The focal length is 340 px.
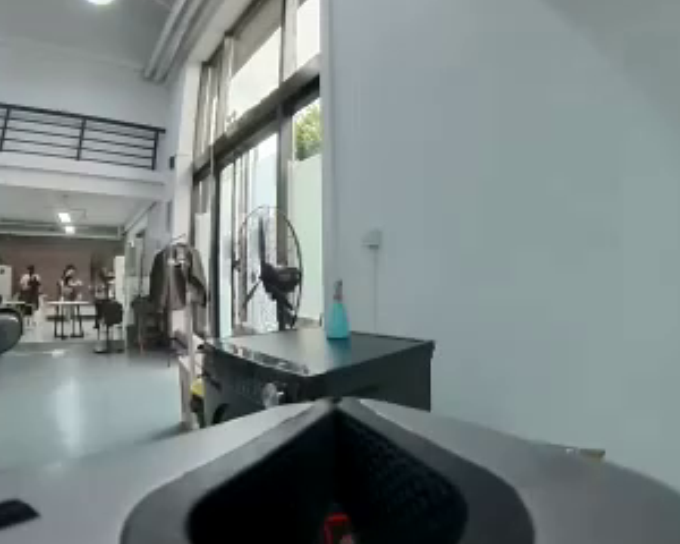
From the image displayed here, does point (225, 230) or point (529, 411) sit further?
point (225, 230)

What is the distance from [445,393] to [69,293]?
5856 mm

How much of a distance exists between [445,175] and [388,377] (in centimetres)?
84.9

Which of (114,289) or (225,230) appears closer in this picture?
(225,230)

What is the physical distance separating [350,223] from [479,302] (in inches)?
31.74

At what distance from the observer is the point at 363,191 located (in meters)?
1.688

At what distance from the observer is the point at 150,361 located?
12.695 feet

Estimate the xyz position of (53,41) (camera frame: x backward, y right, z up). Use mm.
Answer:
(-3868, -4731, 3616)

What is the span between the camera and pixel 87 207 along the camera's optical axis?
198.04 inches

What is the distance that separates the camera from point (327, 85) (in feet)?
6.170

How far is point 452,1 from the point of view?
47.62 inches

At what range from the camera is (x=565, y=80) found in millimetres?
925

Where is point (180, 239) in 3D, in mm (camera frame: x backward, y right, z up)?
(-4411, -2178, 421)

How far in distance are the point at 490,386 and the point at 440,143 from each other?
980 mm

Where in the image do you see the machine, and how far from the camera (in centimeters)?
(302, 368), 78.5 centimeters

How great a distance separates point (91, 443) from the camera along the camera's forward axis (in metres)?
1.869

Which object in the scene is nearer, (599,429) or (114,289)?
(599,429)

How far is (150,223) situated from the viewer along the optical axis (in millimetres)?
5354
